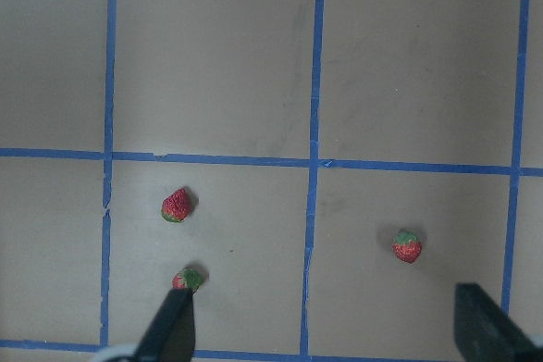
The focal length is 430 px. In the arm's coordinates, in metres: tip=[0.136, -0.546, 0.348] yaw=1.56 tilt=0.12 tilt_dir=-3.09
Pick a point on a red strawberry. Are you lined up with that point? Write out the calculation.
Red strawberry: pixel (408, 245)
Where the gripper would land: (305, 194)
Error right in the picture: about 0.114 m
Error up in the picture: about -0.057 m
Picture right, in the arm's axes = (cos(yaw), sin(yaw)) = (cos(1.56), sin(1.56)) = (0.011, 1.000)
Picture up, in the arm's axes = (-sin(yaw), cos(yaw)) = (-1.000, 0.011)
Move = error right * picture right + error up * picture up = 0.114 * (0.011, 1.000) + (-0.057) * (-1.000, 0.011) = (0.058, 0.113) m
Target = tip + move = (0.136, -0.546) + (0.058, 0.113) = (0.194, -0.433) m
Distance to move = sqrt(0.058^2 + 0.113^2) = 0.127 m
Lined up (within 0.02 m)? 0.127 >= 0.02, so no
